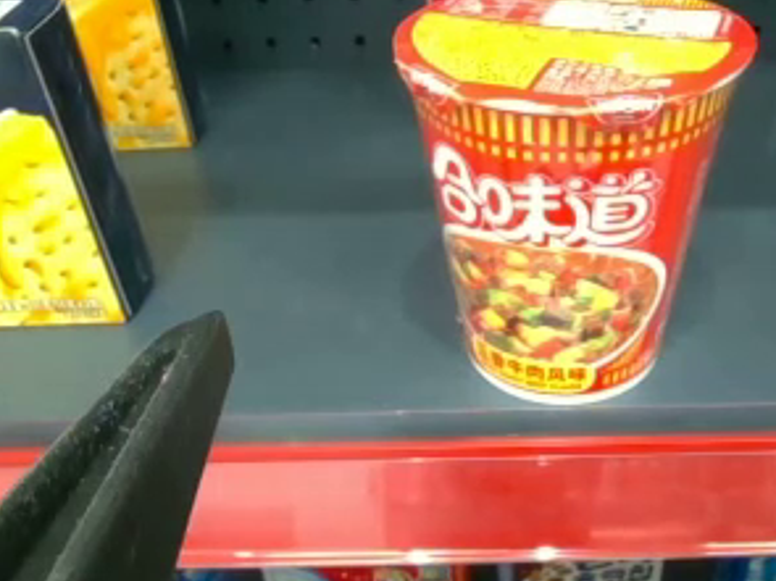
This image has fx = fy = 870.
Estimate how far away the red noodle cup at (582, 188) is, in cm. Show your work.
True span: about 7.0 cm
Endpoints: (424, 137), (689, 223)
Span in pixels = sqrt((689 - 424)^2 + (223 - 137)^2) = 279 px
Depth = focal length * true span / span in pixels = 870 * 7.0 / 279 = 21.8 cm
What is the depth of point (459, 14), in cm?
22.7
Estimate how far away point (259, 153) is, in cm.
37.9
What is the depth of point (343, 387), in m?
0.257
